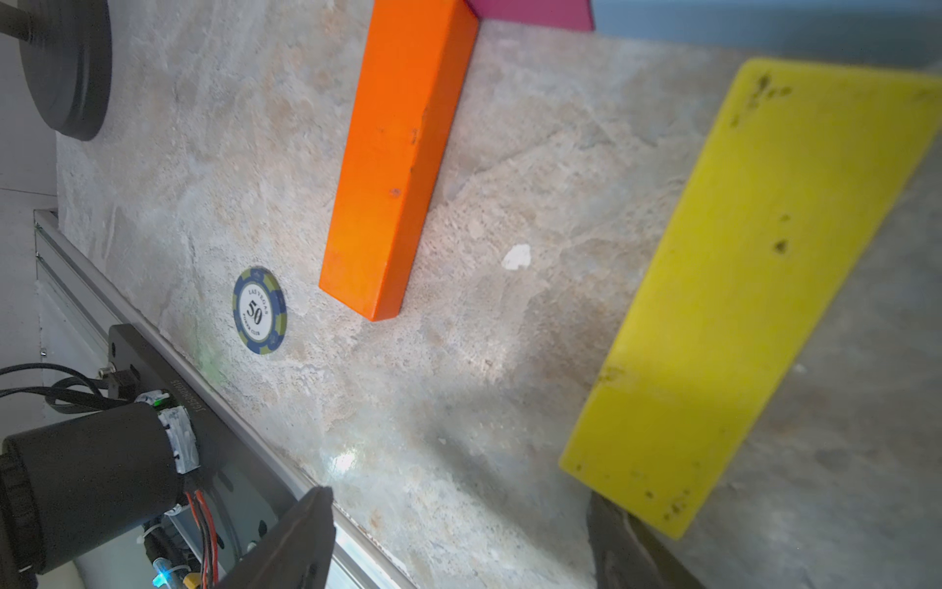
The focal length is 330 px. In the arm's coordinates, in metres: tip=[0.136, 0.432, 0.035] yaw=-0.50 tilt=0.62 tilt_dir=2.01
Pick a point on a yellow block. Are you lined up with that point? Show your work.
Yellow block: pixel (755, 286)
Where the gripper would land if lowered straight down: (489, 465)
Gap right in the picture ~ 0.061 m
Gap up in the picture ~ 0.059 m
Picture right, in the arm's axes = (cos(yaw), sin(yaw)) = (cos(-0.50), sin(-0.50)) = (0.878, -0.479)
Picture up, in the arm's axes = (-sin(yaw), cos(yaw)) = (0.479, 0.878)
Move = gap right * picture right + gap up * picture up = 0.061 * (0.878, -0.479) + 0.059 * (0.479, 0.878) = (0.082, 0.023) m
Target = tip + move = (0.136, 0.432) + (0.082, 0.023) = (0.218, 0.455) m
Length of the move = sqrt(0.082**2 + 0.023**2) = 0.085 m
Lined up (within 0.02 m)? 0.085 >= 0.02, so no
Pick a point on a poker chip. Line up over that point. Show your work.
Poker chip: pixel (259, 310)
Where the gripper would land if lowered straight down: (489, 465)
Gap right in the picture ~ -0.122 m
Gap up in the picture ~ 0.042 m
Picture right, in the arm's axes = (cos(yaw), sin(yaw)) = (cos(-0.50), sin(-0.50)) = (0.878, -0.479)
Picture up, in the arm's axes = (-sin(yaw), cos(yaw)) = (0.479, 0.878)
Move = gap right * picture right + gap up * picture up = -0.122 * (0.878, -0.479) + 0.042 * (0.479, 0.878) = (-0.087, 0.095) m
Target = tip + move = (0.136, 0.432) + (-0.087, 0.095) = (0.049, 0.527) m
Length of the move = sqrt((-0.087)**2 + 0.095**2) = 0.129 m
Lined up before the move (within 0.02 m)? 0.129 >= 0.02, so no
